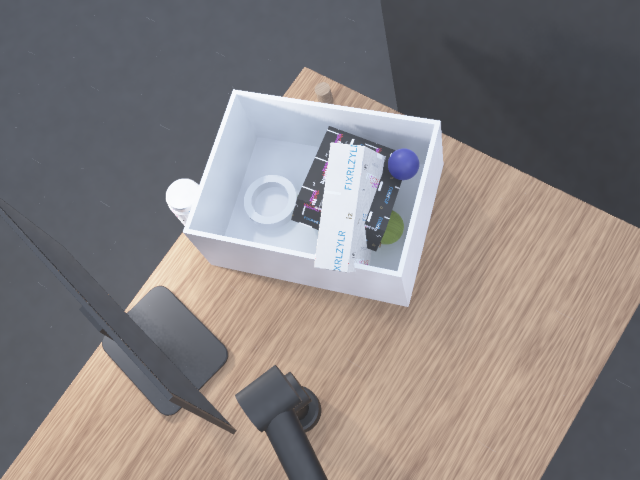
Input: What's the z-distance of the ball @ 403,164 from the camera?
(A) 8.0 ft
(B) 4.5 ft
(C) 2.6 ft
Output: (B) 4.5 ft
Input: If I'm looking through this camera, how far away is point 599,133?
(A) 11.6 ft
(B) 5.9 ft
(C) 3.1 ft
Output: (B) 5.9 ft
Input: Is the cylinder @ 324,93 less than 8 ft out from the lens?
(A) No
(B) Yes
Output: (B) Yes
